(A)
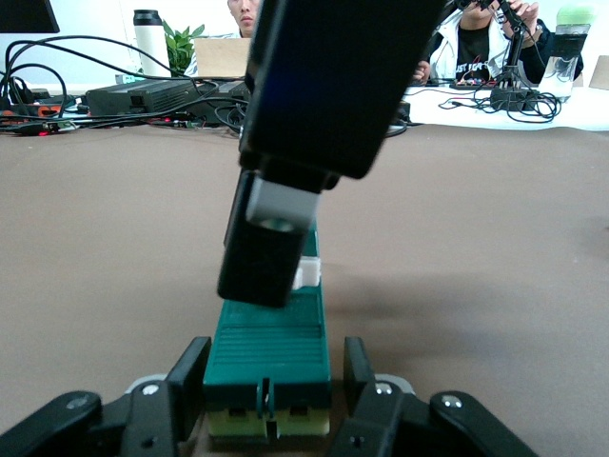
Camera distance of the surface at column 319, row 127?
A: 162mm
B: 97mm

B

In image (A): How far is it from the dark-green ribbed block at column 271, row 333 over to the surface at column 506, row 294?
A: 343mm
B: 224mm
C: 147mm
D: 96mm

C

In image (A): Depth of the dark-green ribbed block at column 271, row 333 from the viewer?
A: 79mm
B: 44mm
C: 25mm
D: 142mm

D

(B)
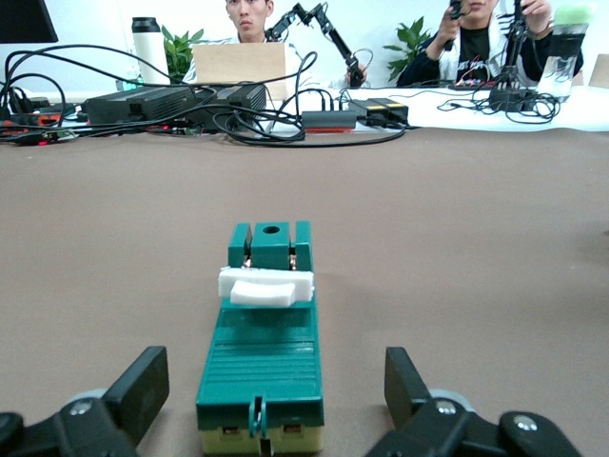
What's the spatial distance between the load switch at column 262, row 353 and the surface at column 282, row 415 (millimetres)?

25mm

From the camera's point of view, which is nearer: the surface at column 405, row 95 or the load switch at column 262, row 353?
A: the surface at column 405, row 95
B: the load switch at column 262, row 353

B

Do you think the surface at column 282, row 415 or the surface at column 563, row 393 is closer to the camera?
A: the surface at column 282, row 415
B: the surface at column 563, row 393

A

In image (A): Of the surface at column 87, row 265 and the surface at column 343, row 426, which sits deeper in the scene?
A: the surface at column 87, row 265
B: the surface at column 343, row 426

A

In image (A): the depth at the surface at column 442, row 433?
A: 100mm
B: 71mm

A

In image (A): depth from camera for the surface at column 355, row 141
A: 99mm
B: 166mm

A

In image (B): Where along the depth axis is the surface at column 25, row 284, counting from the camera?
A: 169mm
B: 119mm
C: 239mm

C

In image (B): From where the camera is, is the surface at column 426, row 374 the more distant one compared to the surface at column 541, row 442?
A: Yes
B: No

A

